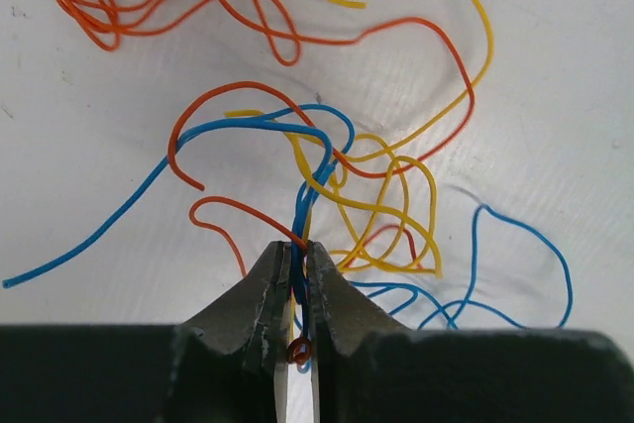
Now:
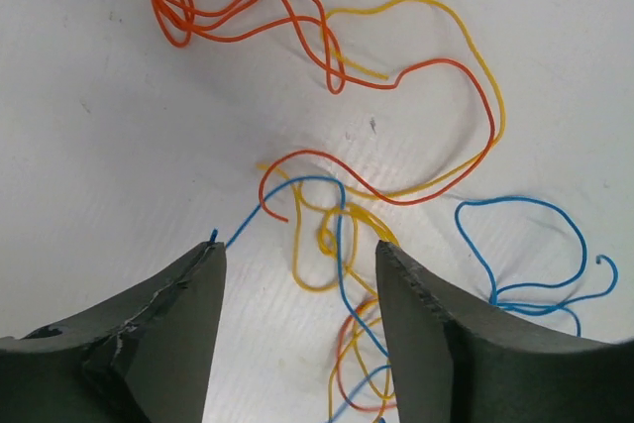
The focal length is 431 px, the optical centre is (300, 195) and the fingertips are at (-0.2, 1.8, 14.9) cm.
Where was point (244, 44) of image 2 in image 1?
[177, 31]
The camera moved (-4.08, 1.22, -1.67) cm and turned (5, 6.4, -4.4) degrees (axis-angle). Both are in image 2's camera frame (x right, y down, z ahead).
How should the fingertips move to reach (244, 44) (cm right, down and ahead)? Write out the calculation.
Same point in image 1: (177, 31)
Lens distortion: small
Without the rotation = (177, 31) rotated by (-5, -6.4, 4.4) degrees = (140, 57)
Disparity in x = 140 − 244 = -104 px
Pixels from centre = 140 − 300 = -160 px
Depth = (focal length × move right − pixels from centre × move ahead) / disparity = (431 × (-4.08) − (-160) × (-1.67)) / (-104) = (-1758.48 − 267.2) / (-104) = -2025.68 / (-104) = 19.5 cm
Right of the camera = (x − centre x) × depth / focal length = (244 − 300) × 19.5 / 431 = -2.5 cm
Down from the camera = (y − centre y) × depth / focal length = (44 − 195) × 19.5 / 431 = -6.8 cm
Offset = (right, down, depth) − fingertips = (-2.5, -6.8, 19.5) − (-0.2, 1.8, 14.9) = (-2.3, -8.6, 4.6) cm
Between the fingers? no
